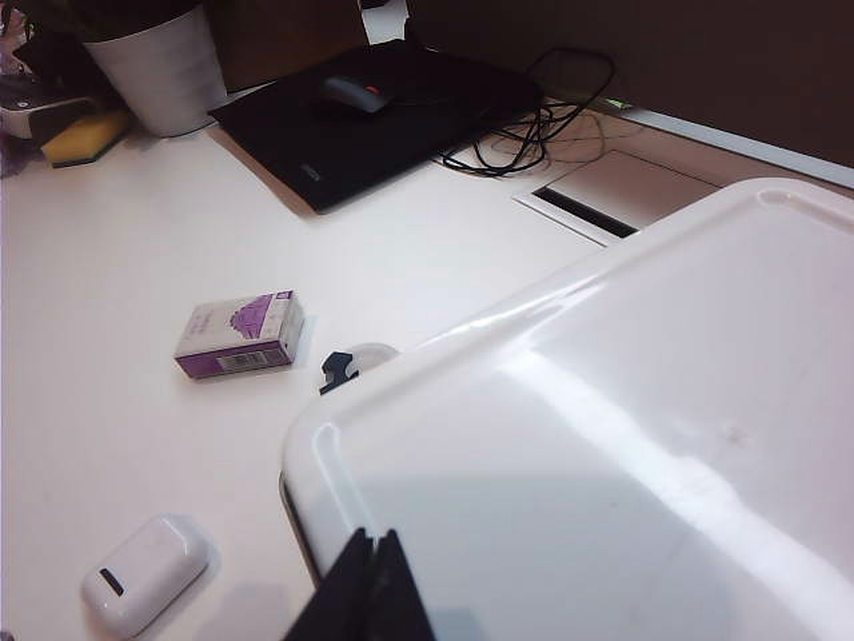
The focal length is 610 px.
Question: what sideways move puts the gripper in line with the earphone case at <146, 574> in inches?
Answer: Left 5.1 inches.

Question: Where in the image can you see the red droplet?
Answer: I can't answer that: there isn't a red droplet in the photo.

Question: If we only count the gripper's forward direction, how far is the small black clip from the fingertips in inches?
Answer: ~9.6 inches.

